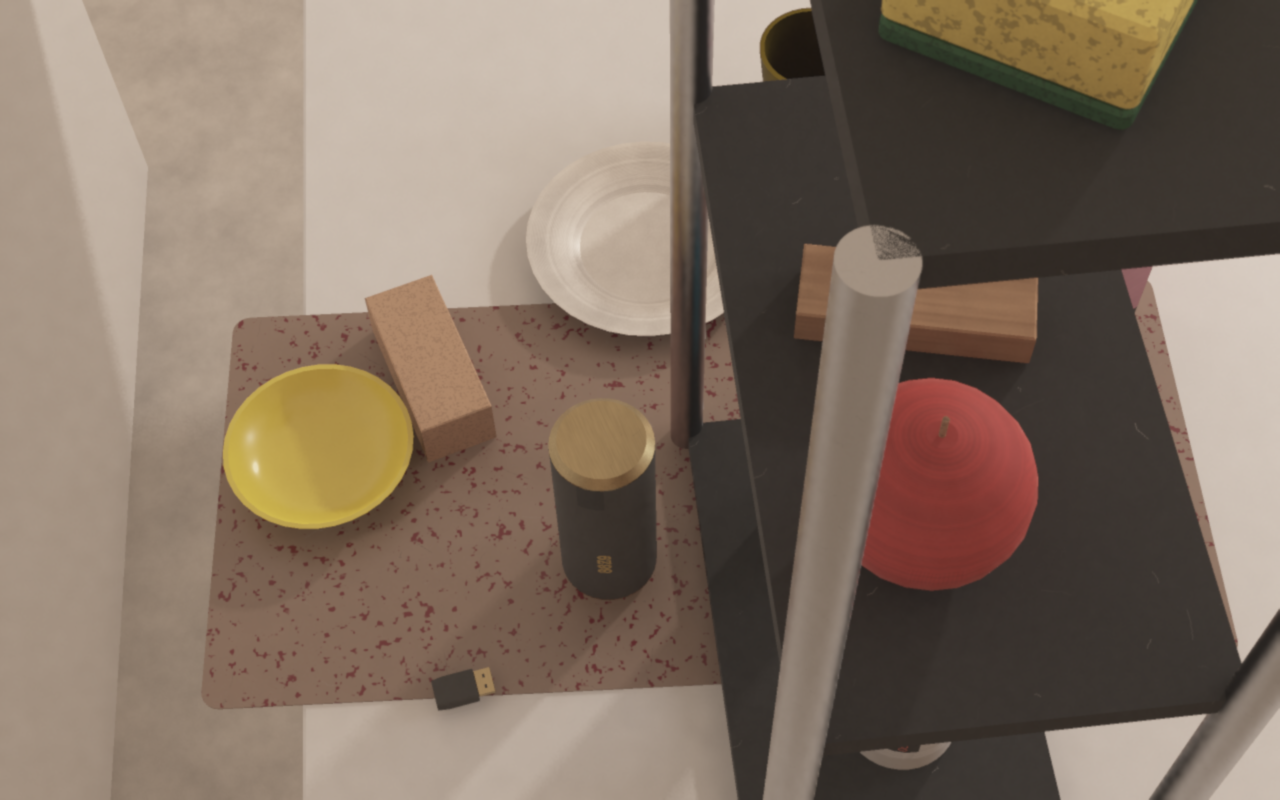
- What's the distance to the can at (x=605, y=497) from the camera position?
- About 880mm
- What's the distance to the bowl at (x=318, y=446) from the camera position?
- About 1035mm
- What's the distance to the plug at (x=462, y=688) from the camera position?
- About 951mm
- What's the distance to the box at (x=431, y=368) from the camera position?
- About 1024mm
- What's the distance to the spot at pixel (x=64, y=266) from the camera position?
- About 1584mm
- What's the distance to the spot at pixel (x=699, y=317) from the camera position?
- About 923mm
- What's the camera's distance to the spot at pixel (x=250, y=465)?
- About 1022mm
